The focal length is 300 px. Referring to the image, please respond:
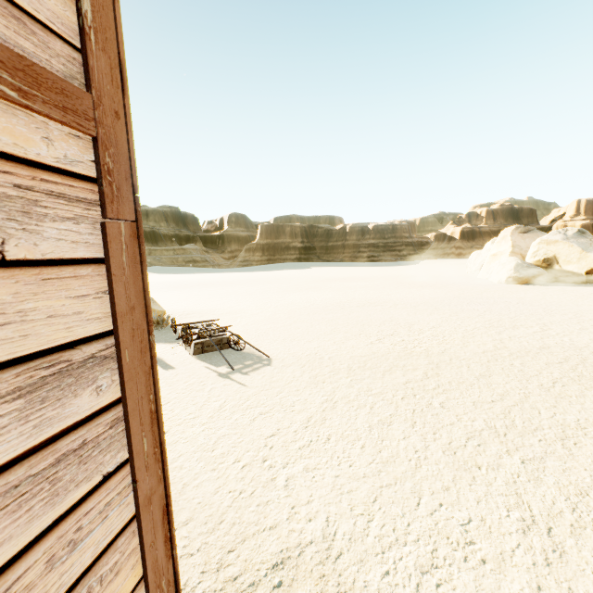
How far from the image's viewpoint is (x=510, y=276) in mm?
26234

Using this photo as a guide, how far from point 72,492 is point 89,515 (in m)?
0.13

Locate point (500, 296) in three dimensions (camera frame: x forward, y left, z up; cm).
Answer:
(1980, -1364, -3)

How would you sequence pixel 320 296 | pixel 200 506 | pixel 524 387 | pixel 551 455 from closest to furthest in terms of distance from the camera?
pixel 200 506 → pixel 551 455 → pixel 524 387 → pixel 320 296

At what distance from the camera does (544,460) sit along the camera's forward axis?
4414 mm

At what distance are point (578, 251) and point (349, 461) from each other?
102 ft

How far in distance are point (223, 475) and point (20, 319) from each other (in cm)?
439

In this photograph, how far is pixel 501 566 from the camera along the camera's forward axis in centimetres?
297

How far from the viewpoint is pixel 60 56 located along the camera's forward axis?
94 cm

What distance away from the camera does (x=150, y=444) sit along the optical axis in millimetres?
1287

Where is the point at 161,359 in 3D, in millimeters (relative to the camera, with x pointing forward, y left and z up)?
(9688, 4405, -2074)

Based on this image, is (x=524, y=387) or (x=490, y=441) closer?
(x=490, y=441)

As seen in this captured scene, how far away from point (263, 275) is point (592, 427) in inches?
2054

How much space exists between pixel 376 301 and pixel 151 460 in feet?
64.2

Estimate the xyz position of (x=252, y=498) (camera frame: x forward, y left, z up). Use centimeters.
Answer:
(393, 58, -268)

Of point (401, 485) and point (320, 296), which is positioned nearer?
point (401, 485)

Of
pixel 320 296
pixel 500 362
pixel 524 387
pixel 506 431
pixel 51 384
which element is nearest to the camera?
pixel 51 384

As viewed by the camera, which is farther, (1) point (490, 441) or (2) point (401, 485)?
(1) point (490, 441)

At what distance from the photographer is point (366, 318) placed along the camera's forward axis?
48.6 ft

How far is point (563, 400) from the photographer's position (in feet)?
20.1

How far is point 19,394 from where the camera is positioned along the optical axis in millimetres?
824

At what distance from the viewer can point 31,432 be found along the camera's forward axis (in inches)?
33.6

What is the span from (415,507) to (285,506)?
162 centimetres
